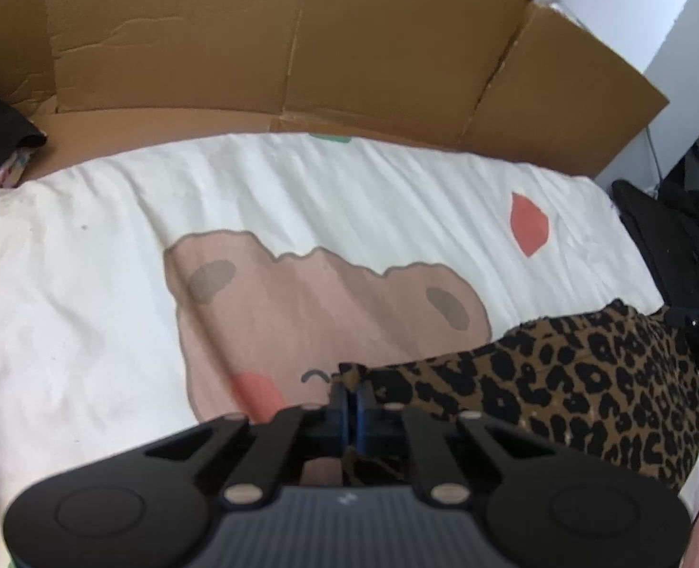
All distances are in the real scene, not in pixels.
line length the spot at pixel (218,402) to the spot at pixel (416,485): 120 mm
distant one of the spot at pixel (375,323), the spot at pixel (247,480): The spot at pixel (375,323)
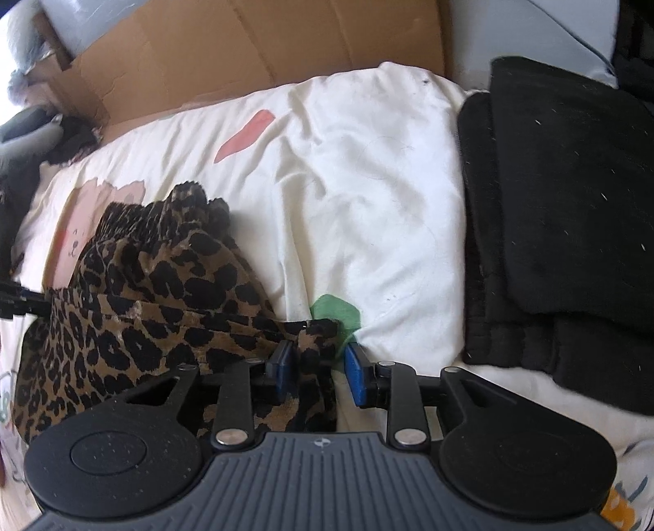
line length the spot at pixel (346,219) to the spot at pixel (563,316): 144 mm
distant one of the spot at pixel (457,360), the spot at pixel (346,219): The spot at pixel (346,219)
